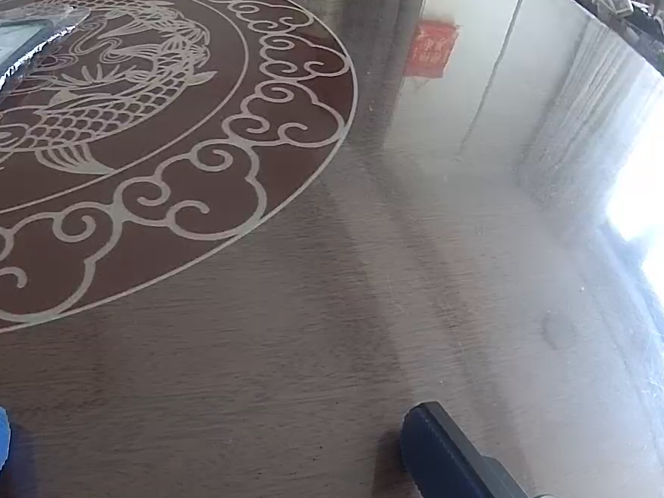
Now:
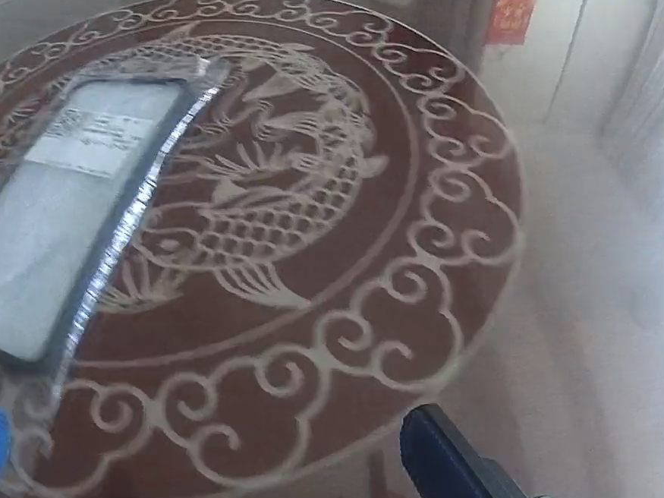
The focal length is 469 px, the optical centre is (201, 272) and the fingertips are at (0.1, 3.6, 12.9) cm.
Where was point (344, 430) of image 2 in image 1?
[129, 272]
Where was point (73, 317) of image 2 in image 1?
out of view
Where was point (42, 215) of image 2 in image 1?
out of view
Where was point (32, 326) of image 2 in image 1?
out of view
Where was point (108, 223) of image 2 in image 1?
out of view
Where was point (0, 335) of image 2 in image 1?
out of view
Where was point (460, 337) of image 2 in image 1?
[265, 201]
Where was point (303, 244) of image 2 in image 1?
[118, 129]
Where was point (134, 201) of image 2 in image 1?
out of view
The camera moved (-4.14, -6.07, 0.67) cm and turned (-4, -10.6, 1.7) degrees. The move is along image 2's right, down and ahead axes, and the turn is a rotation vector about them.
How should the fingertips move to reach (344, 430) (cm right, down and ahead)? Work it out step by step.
Match in image 1: (129, 272)
Lens distortion: large, but it mostly cancels out here
Corrected for the turn = (129, 272) rotated by (4, 10.6, -1.7) degrees = (216, 240)
Shift in y = 240 - 430 = -190 px
Pixels from centre = 240 - 272 = -32 px
Depth = (focal length × move down - pixels from centre × move ahead) / shift = (469 × (-6.07) - (-32) × 0.67) / (-190) = (-2846.83 - (-21.44)) / (-190) = -2825.39 / (-190) = 14.9 cm
Right of the camera ≈ 4.9 cm
Down from the camera ≈ 5.4 cm
From the fingertips = (right, down, depth) - fingertips = (4.9, 5.4, 14.9) - (0.1, 3.6, 12.9) = (4.8, 1.8, 2.0) cm
Between the fingers? no
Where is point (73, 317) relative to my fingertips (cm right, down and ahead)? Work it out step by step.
Match in image 1: out of view, so can't triangulate
Depth ≈ 16.8 cm
Right of the camera = (x - centre x) × depth / focal length = (73 - 201) × 16.8 / 469 = -4.6 cm
Down from the camera = (y - centre y) × depth / focal length = (317 - 272) × 16.8 / 469 = 1.6 cm
From the fingertips = (right, down, depth) - fingertips = (-4.6, 1.6, 16.8) - (0.1, 3.6, 12.9) = (-4.7, -2.0, 3.9) cm
Between the fingers? no
